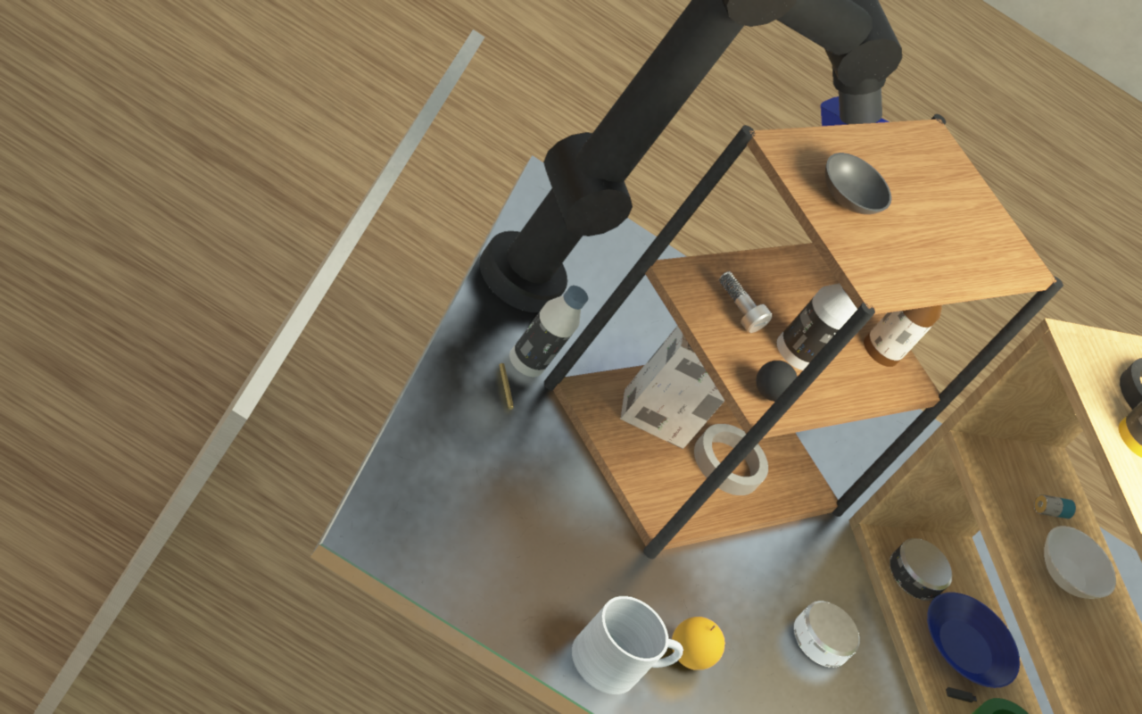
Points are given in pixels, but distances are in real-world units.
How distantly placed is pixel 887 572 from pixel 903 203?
58.2 cm

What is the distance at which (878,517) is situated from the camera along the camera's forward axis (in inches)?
129.75

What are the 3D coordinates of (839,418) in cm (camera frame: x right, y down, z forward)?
(34.0, 7.7, 301.5)

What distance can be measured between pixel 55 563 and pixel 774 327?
1.112m

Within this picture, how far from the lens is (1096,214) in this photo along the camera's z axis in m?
5.513

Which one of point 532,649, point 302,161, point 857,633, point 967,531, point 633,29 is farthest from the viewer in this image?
point 633,29

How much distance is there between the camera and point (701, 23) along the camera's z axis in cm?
294.0

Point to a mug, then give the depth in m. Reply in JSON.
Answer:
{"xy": [622, 645], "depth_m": 2.940}

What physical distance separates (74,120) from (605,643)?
1.643 meters

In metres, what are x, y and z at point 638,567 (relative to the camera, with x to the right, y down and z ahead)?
(0.086, 0.269, 3.049)

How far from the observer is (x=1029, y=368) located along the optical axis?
10.120 feet

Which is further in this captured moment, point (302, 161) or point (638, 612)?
point (302, 161)

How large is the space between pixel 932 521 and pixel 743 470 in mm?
296

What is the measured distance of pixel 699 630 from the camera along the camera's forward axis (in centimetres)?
294.4

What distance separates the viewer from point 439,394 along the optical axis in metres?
3.069

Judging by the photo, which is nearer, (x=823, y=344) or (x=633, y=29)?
(x=823, y=344)

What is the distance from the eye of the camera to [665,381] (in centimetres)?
313.4

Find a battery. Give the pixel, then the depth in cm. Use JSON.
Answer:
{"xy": [1055, 506], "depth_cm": 312.8}

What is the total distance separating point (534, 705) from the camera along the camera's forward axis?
12.142 ft
